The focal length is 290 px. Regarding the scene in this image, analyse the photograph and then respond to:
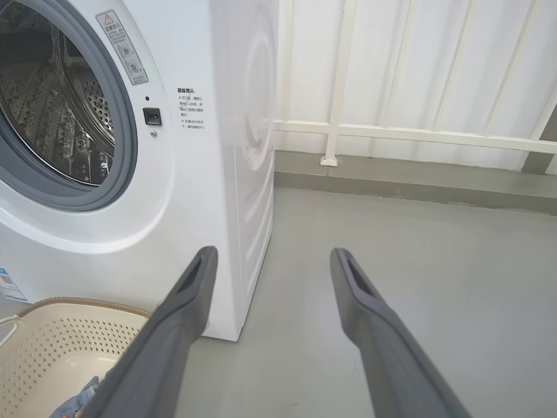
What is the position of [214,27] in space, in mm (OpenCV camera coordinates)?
(-64, -184, 282)

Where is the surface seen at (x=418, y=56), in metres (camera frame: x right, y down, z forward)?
(0.466, -0.509, 0.954)

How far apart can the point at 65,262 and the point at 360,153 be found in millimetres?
1080

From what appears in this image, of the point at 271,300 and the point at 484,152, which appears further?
the point at 484,152

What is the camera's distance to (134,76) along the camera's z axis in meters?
0.324

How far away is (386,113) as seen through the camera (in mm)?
1040

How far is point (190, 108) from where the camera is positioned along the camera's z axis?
0.319 meters

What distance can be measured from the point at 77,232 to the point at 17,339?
202mm

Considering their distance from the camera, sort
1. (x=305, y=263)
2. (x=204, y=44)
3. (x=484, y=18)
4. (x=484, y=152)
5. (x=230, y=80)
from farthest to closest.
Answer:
(x=484, y=152), (x=484, y=18), (x=305, y=263), (x=230, y=80), (x=204, y=44)

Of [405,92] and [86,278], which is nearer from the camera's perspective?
[86,278]

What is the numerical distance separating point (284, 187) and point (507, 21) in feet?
2.884

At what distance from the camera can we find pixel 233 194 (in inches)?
16.01

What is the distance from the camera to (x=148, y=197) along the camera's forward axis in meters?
0.412

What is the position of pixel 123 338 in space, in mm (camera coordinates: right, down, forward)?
(-283, 237, 499)

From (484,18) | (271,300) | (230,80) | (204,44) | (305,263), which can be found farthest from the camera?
(484,18)

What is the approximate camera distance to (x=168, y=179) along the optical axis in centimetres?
38.4

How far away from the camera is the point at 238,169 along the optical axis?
1.373ft

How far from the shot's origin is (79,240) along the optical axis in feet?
1.585

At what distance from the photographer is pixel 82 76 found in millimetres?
628

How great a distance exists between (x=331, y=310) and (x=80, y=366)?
51.0 cm

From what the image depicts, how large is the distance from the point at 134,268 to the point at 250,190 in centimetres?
24.1

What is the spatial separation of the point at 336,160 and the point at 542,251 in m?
0.692
